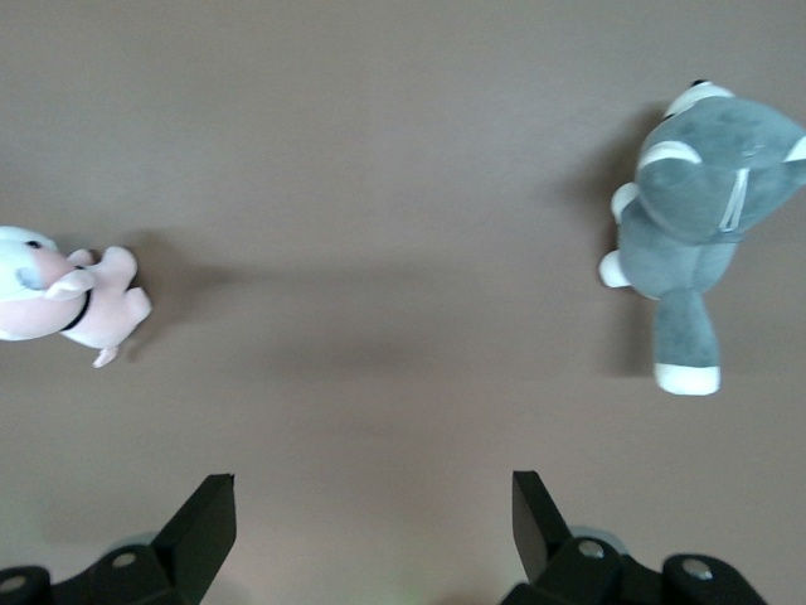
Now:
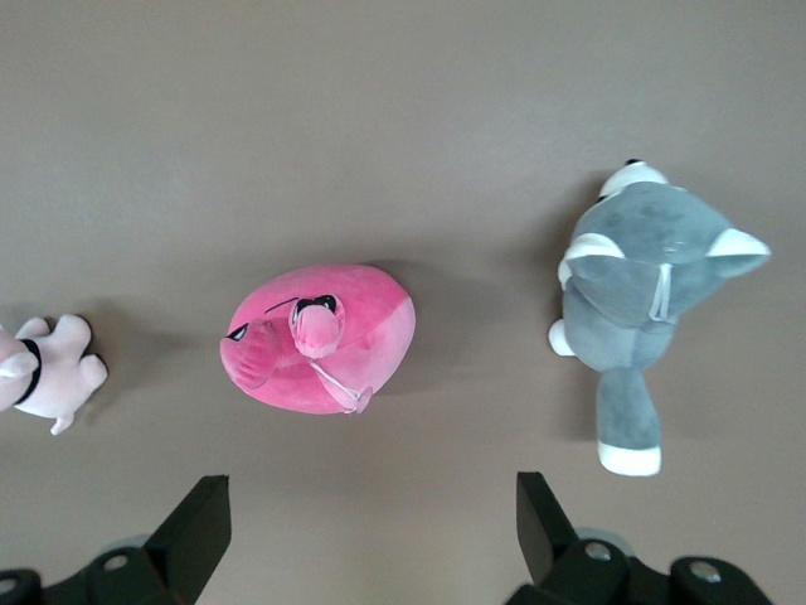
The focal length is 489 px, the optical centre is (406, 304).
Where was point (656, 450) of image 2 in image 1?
[715, 369]
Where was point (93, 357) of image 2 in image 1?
[139, 289]
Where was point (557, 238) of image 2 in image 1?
[612, 170]
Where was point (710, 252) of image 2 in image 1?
[788, 157]
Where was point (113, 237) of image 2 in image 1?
[163, 167]
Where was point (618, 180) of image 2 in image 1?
[687, 98]
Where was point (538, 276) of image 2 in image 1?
[590, 210]
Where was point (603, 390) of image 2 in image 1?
[661, 313]
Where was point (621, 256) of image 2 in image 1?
[698, 161]
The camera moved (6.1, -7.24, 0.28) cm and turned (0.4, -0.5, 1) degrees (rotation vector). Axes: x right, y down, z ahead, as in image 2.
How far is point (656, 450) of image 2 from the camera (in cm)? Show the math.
In image 1: (715, 369)
Lens distortion: small
With the camera's turn undone = (715, 369) rotated by (-0.4, 0.5, -1) degrees = (722, 367)
Shift in y = 367 - 450 = -83 px
Pixels from centre = 367 - 304 = 63 px
Depth = (focal length × move down - pixels from centre × move ahead) / shift = (489 × (-7.24) - 63 × 0.28) / (-83) = (-3540.36 - 17.64) / (-83) = -3558 / (-83) = 42.9 cm
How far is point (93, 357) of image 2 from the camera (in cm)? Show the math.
In image 1: (139, 289)
Lens distortion: small
With the camera's turn undone = (139, 289) rotated by (-0.4, 0.5, -1) degrees = (144, 297)
Shift in y = 297 - 357 = -60 px
Pixels from centre = 297 - 304 = -7 px
Depth = (focal length × move down - pixels from centre × move ahead) / shift = (489 × (-7.24) - (-7) × 0.28) / (-60) = (-3540.36 - (-1.96)) / (-60) = -3538.4 / (-60) = 59.0 cm
